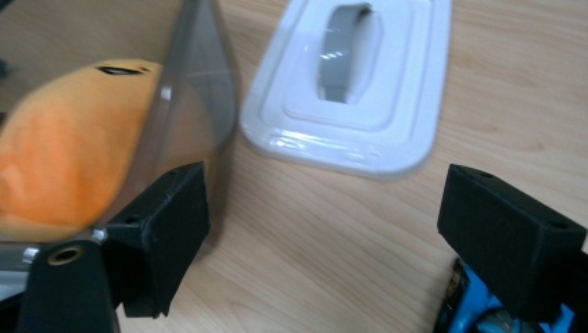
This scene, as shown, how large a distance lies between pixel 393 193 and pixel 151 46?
1.042 ft

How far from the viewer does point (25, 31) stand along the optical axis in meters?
0.408

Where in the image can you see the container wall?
(193, 77)

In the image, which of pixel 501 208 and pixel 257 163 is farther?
pixel 257 163

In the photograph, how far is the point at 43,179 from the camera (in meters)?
0.151

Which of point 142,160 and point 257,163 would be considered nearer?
point 142,160

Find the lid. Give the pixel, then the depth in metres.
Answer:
(351, 83), 0.276 metres

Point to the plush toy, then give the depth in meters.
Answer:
(63, 146), 0.153 meters

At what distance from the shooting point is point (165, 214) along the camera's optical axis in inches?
2.86

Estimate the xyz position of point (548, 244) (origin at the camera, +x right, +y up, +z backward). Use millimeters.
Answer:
(54, -17, -64)

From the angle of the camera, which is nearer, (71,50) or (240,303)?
(240,303)

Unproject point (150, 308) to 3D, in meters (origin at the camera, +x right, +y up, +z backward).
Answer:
(-0.033, -0.033, -0.069)

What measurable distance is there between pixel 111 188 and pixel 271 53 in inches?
8.58

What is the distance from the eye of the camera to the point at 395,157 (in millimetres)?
235

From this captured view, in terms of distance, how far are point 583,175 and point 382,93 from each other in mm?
159

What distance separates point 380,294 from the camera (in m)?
0.202

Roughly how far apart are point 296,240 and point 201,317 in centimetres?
8.6

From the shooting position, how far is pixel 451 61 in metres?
0.281

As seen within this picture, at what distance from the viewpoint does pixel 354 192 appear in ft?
0.780

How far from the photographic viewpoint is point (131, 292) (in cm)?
6.8
